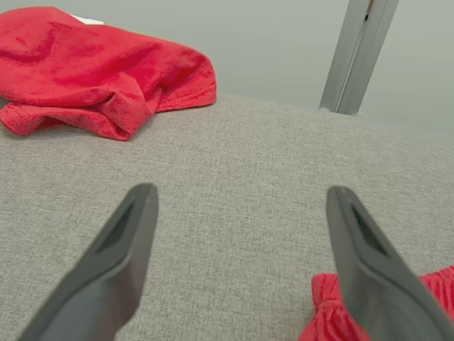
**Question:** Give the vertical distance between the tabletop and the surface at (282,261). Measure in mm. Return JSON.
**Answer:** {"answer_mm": 0}

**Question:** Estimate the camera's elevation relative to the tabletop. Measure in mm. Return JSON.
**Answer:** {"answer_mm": 187}

